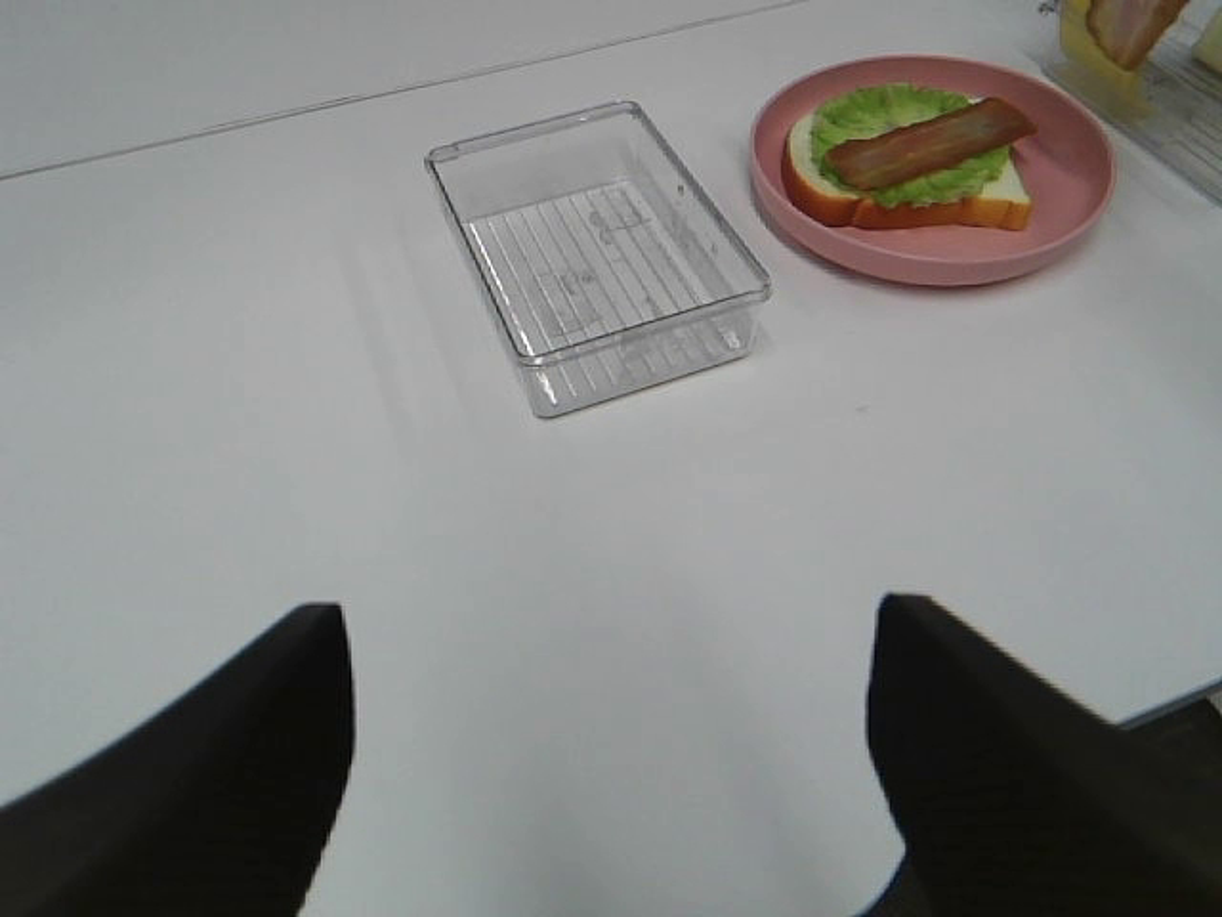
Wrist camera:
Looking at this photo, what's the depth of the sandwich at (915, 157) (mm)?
approx. 552 mm
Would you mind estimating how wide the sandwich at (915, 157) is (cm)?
approx. 13 cm
